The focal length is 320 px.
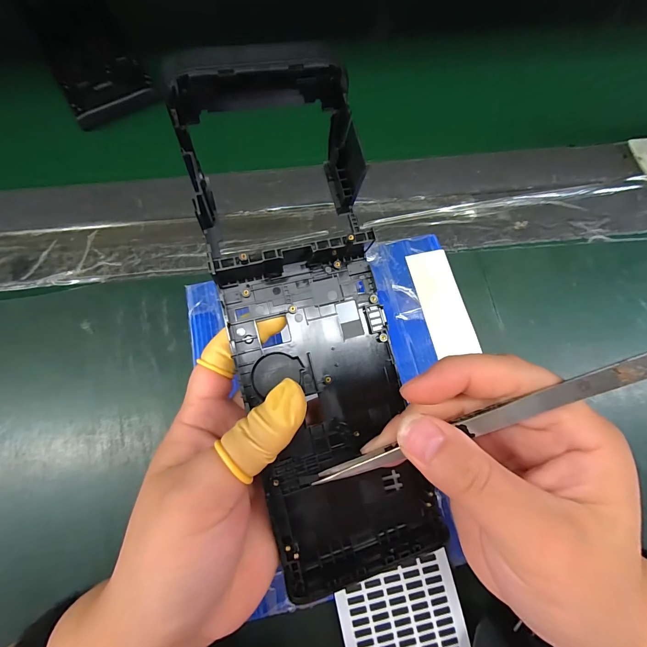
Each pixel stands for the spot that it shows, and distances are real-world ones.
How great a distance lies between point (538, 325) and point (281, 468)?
0.21 metres

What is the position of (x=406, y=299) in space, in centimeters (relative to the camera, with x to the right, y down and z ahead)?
(5.8, -1.7, 22.8)

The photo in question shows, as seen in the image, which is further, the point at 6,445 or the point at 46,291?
the point at 46,291

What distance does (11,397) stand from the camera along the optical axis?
0.21 m

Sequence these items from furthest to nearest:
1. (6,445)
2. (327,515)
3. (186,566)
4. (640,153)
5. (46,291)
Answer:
(640,153) → (46,291) → (6,445) → (327,515) → (186,566)

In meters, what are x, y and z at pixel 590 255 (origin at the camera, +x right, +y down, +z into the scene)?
(0.208, -0.053, 0.251)

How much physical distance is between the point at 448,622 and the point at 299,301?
19.0 centimetres

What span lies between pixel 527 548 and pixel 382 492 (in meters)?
0.07

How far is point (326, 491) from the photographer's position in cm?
14.6

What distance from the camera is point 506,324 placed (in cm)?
23.3

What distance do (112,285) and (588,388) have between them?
0.915ft

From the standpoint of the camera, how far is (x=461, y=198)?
0.26 meters

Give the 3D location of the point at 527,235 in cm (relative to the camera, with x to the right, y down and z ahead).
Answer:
(16.1, -6.9, 25.4)

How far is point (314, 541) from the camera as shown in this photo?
0.14 meters

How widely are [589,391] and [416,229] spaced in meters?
0.17

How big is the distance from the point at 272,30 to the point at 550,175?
0.59m

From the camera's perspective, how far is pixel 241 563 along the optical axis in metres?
0.13

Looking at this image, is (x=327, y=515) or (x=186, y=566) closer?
(x=186, y=566)

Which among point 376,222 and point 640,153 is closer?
point 376,222

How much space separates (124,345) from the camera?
22.2cm

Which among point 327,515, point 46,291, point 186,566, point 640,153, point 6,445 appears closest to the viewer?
point 186,566

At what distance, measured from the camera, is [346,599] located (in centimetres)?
17.6

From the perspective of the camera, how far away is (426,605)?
0.572 feet
